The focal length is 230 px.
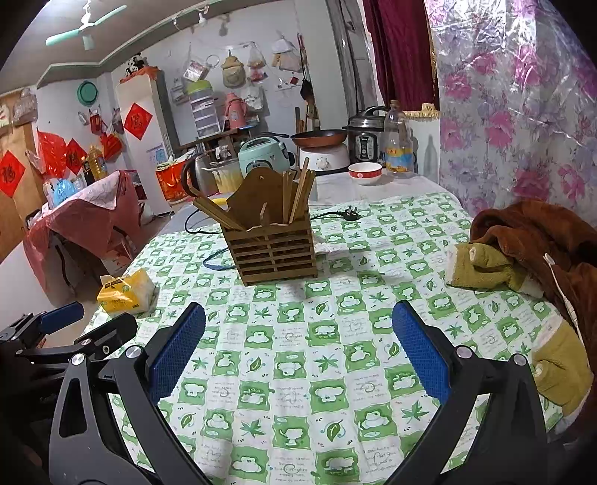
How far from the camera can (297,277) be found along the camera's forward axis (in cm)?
42.0

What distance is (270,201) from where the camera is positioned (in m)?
0.400

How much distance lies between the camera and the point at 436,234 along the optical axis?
443 mm

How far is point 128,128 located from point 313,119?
209.8 cm

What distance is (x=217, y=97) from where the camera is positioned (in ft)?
6.730

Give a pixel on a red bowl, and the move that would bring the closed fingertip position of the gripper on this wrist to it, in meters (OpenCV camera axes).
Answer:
(365, 172), offset (0.219, -0.260, 0.596)

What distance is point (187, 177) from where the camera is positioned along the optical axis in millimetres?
1026

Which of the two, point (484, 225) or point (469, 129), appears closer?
point (484, 225)

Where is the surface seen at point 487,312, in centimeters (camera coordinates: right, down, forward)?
(28.9, 11.3, 25.1)

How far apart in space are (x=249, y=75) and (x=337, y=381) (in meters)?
2.620

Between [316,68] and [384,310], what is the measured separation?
2.323 metres

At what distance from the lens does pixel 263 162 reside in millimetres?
901

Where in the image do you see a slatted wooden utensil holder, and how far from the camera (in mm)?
[274, 248], 384 mm

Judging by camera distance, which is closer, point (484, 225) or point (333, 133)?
point (484, 225)

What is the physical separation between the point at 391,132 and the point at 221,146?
1653mm

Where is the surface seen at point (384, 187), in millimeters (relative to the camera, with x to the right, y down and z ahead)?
(287, -172, 720)

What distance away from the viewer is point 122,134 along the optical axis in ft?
6.694

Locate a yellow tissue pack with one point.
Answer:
(125, 291)

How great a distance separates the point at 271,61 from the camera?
186.6 cm

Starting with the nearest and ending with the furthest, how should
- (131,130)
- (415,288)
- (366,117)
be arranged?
(415,288) < (366,117) < (131,130)
